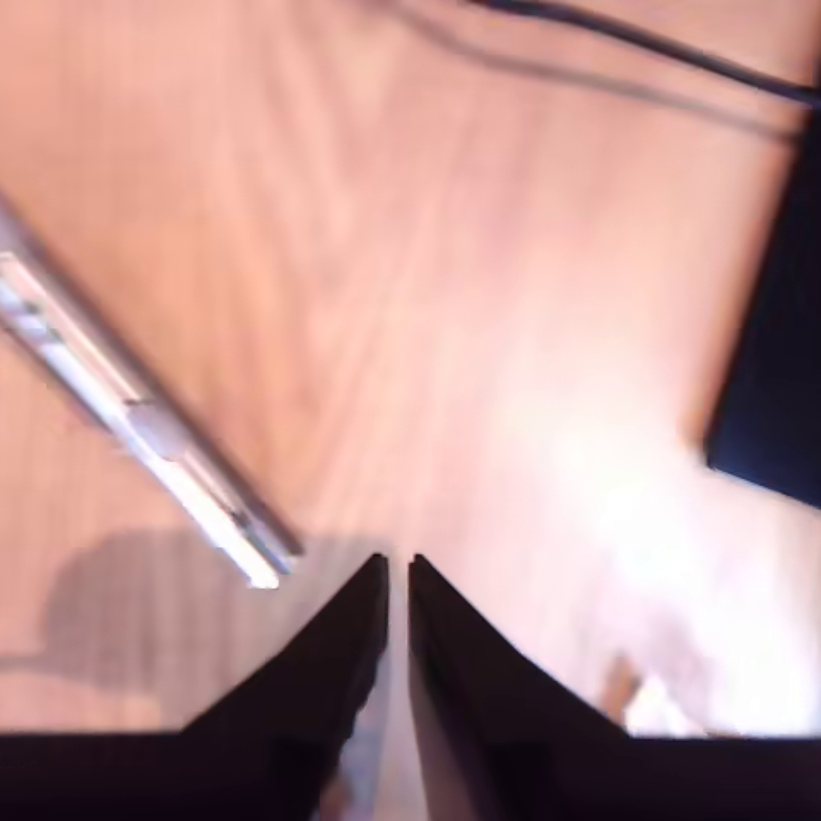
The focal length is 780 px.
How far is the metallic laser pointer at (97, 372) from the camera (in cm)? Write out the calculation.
True span ~ 1.4 cm
Edge pixels: (74, 394), (124, 350)
Apparent span = sqrt((124 - 74)**2 + (394 - 350)**2) = 67 px
Depth = focal length * true span / apparent span = 780 * 1.4 / 67 = 16.3 cm
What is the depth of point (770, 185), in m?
0.246
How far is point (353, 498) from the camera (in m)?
0.202
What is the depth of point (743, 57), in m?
0.237
